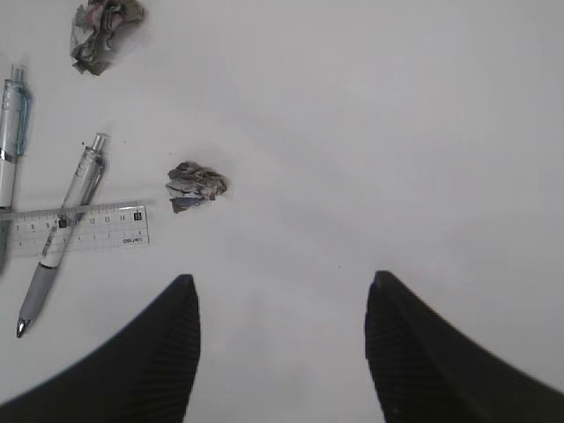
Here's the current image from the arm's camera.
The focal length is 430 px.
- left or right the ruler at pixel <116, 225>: Left.
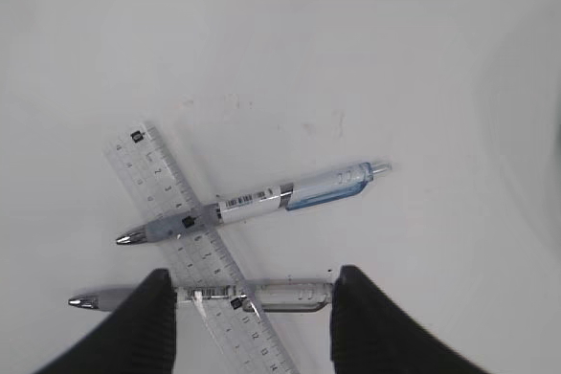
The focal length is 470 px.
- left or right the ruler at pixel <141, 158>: Left.
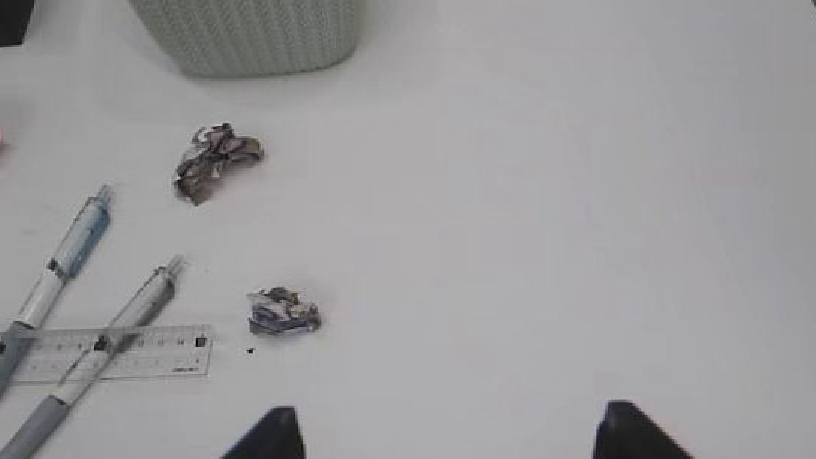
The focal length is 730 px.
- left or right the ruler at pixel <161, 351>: Left.
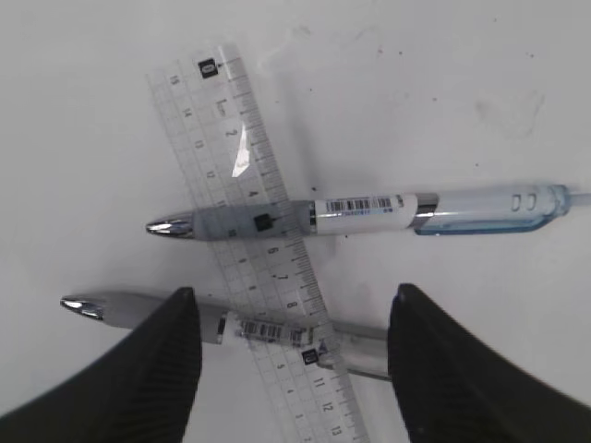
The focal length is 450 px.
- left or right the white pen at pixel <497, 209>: Right.
